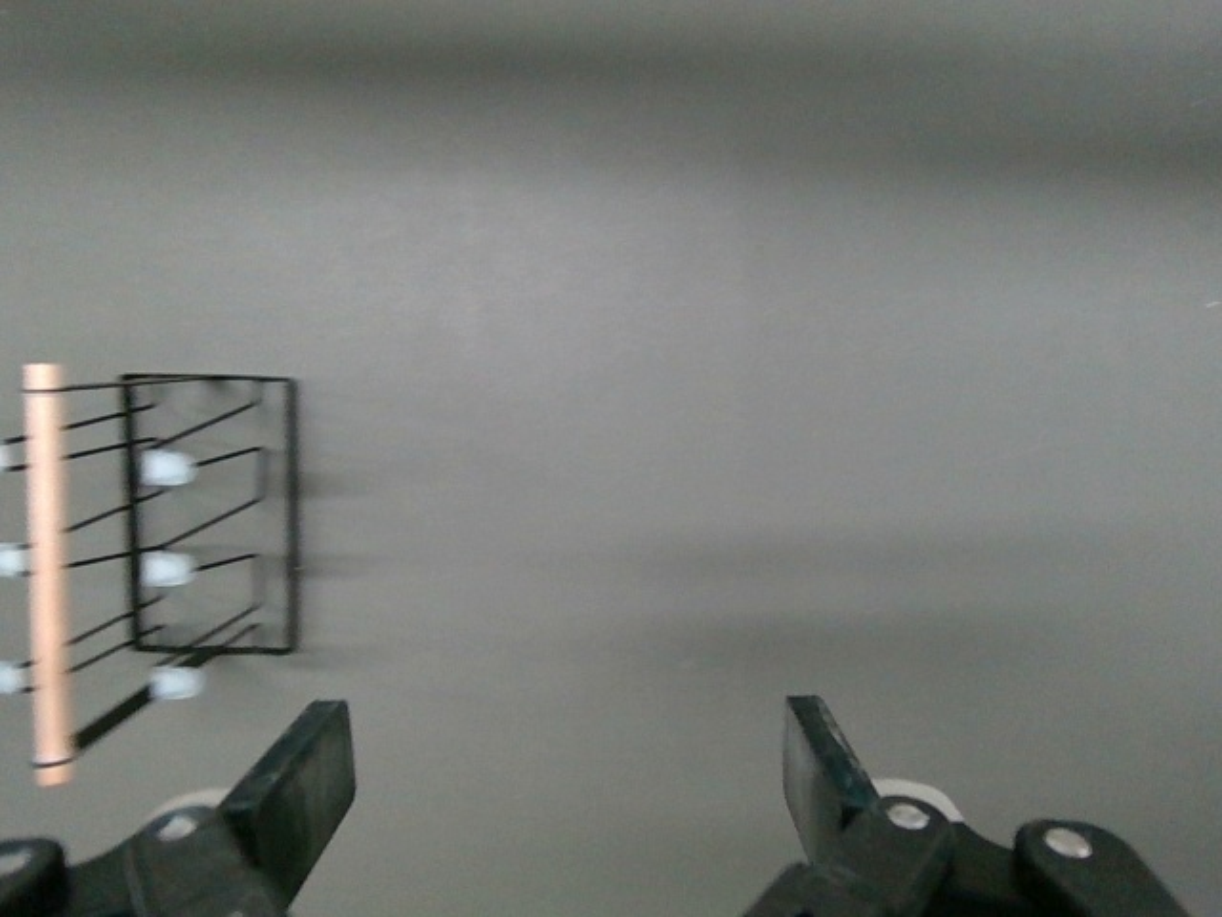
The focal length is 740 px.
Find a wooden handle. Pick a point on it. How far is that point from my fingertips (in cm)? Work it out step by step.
Where the fingertips would meet: at (570, 746), depth ≈ 16.4 cm
Wooden handle: at (44, 377), depth ≈ 40.9 cm
Forward = object depth − fingertip depth = 40.9 − 16.4 = 24.5 cm
Right of the fingertips ≈ -30.9 cm
Down from the fingertips ≈ -11.2 cm
Distance = √(forward² + right² + down²) = √(24.5² + (-30.9)² + (-11.2)²) = 41.0 cm
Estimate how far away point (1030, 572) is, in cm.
60.2
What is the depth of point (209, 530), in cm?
59.7
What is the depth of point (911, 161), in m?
0.560
